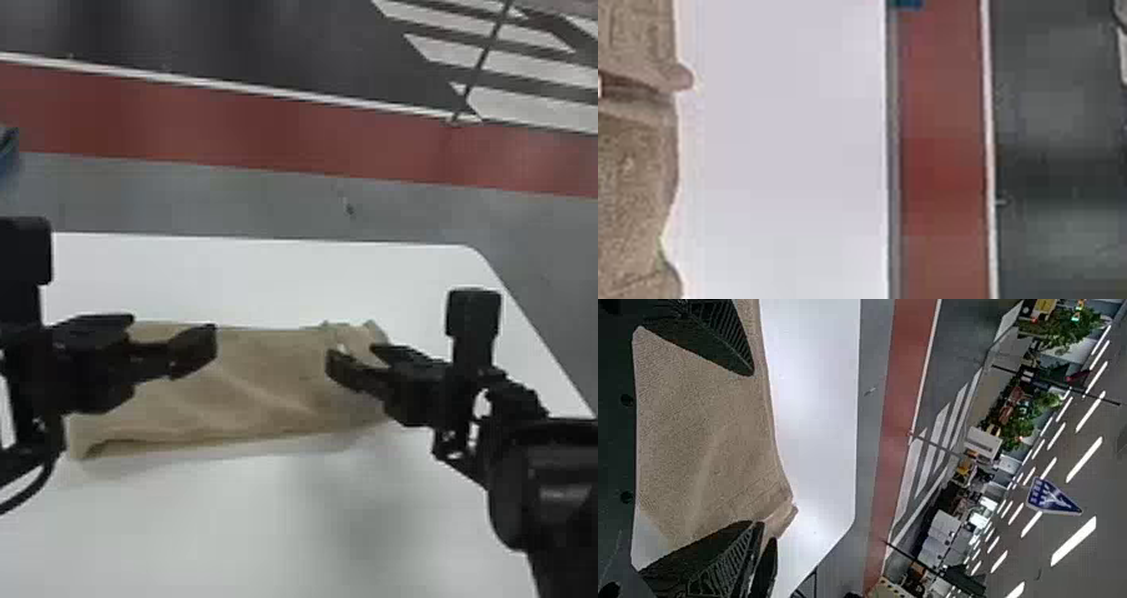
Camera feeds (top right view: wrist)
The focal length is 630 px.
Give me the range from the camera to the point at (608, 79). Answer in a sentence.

It's 9.1 in away.

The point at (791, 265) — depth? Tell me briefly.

Close to 14.0 in.

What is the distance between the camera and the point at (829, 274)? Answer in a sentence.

Its depth is about 15.2 in.

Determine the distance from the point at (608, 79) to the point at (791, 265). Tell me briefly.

About 6.5 in.

